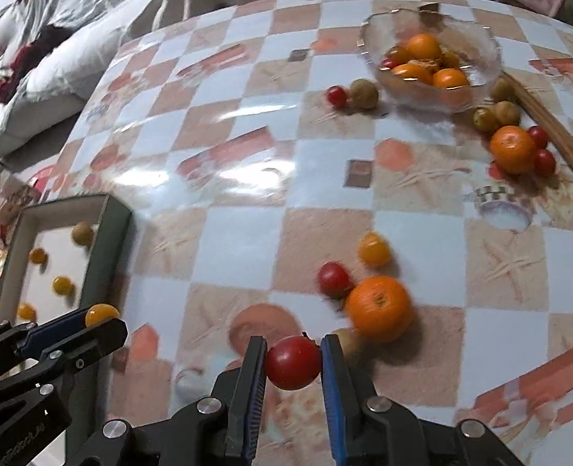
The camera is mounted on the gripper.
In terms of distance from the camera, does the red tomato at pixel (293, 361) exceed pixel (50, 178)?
No
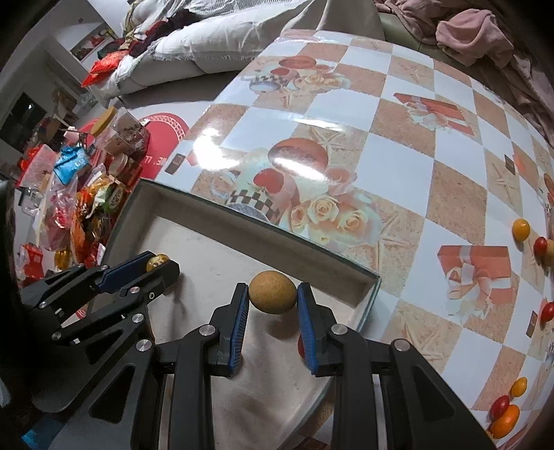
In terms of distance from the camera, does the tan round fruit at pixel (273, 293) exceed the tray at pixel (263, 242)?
No
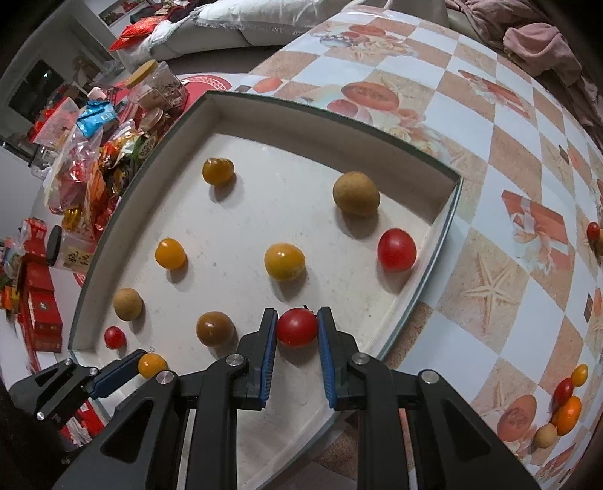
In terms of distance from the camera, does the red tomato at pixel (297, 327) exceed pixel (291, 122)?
No
